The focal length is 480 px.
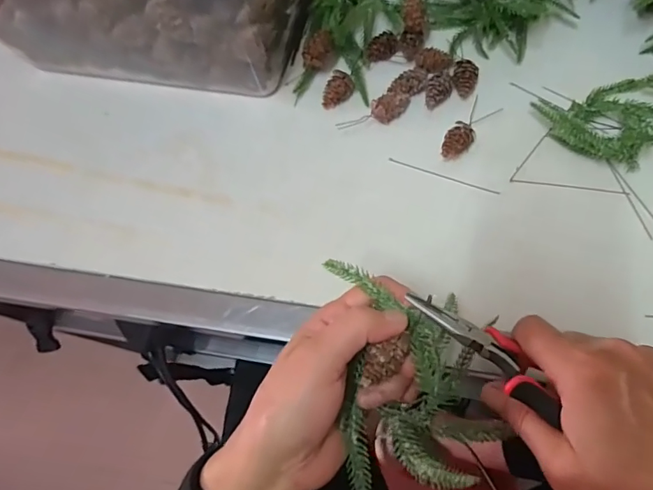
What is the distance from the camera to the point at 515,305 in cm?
36.7

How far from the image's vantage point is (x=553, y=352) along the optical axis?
23.1 centimetres

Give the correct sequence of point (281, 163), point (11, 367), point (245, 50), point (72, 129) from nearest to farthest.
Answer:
point (245, 50) < point (281, 163) < point (72, 129) < point (11, 367)

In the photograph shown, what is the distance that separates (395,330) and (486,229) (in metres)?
0.167

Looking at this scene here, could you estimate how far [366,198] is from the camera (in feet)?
1.350

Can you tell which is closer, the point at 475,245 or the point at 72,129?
the point at 475,245

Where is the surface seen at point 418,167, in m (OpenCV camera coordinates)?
(0.081, -0.069, 0.411)

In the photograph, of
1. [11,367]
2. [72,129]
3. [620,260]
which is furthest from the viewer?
[11,367]

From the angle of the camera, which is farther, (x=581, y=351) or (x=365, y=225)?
(x=365, y=225)

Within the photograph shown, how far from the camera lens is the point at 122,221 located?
44.6 cm

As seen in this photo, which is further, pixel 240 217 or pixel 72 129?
pixel 72 129

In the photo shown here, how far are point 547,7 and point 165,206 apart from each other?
0.411 m

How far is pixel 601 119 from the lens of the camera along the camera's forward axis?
396 mm

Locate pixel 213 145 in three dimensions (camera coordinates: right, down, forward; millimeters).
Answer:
(-101, -93, 457)

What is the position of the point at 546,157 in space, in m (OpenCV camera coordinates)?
(0.193, -0.077, 0.393)

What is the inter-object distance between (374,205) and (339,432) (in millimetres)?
194

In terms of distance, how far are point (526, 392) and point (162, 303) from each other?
0.944 ft

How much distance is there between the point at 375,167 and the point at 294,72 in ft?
0.431

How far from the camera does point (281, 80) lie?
1.511 feet

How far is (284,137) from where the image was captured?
0.445 meters

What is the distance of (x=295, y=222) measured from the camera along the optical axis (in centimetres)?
41.6

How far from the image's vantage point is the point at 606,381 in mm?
210

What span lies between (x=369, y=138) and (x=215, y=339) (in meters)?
0.337
